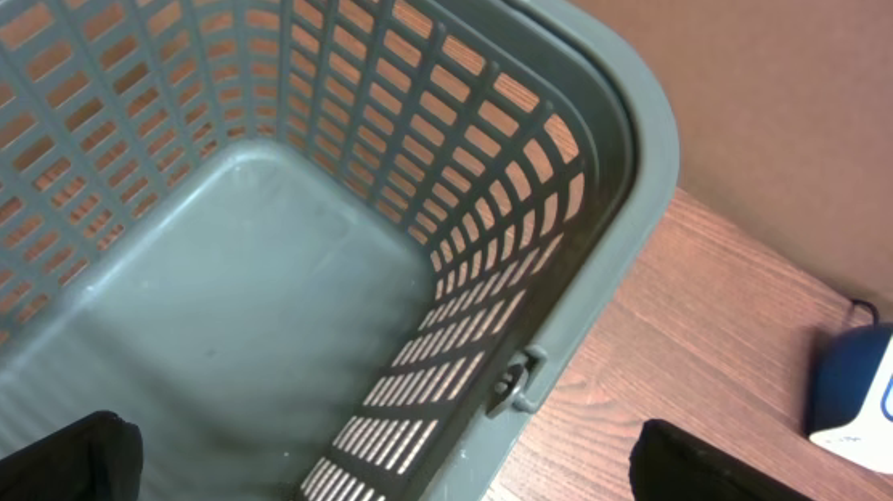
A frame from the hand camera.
### Relative to the gripper, how far over to the left or right is the grey plastic lattice basket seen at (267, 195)? Measure in millimeters. Format: JSON Positive means left.
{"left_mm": 102}

### Report the distance the grey plastic lattice basket lies ahead of the fingertips along the gripper's heading. Measure in millimeters. Format: JSON
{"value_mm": 375}

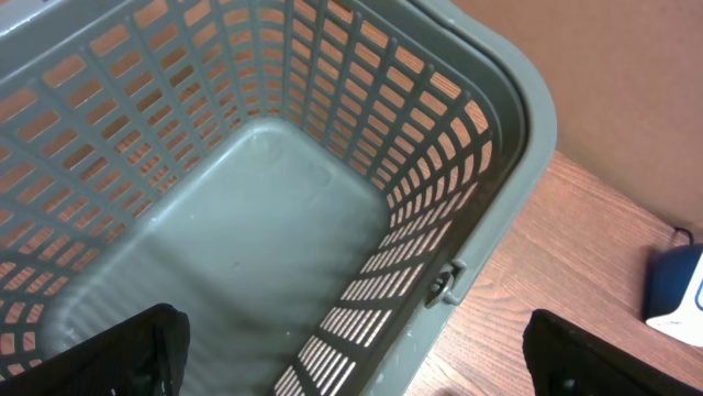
### Relative to the gripper, how far over to the left or right is the grey plastic lattice basket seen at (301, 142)? Measure in millimeters. Format: JSON Count left as positive.
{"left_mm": 69}

### Report the distance the grey plastic lattice basket lies ahead of the fingertips along the gripper's heading. Measure in millimeters. Format: JSON
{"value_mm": 393}

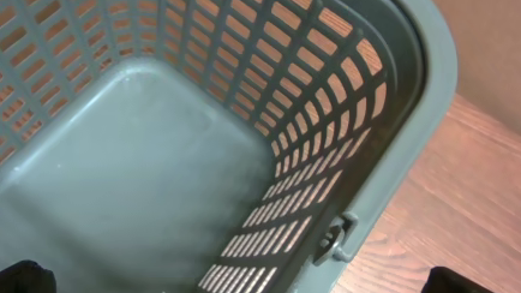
### Relative to the gripper, how far over to the left or right is the grey plastic lattice basket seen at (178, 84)? Measure in millimeters. Format: JSON Count left as positive.
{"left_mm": 69}

### Report the distance the grey plastic lattice basket lies ahead of the fingertips along the gripper's heading. Measure in millimeters. Format: JSON
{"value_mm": 393}

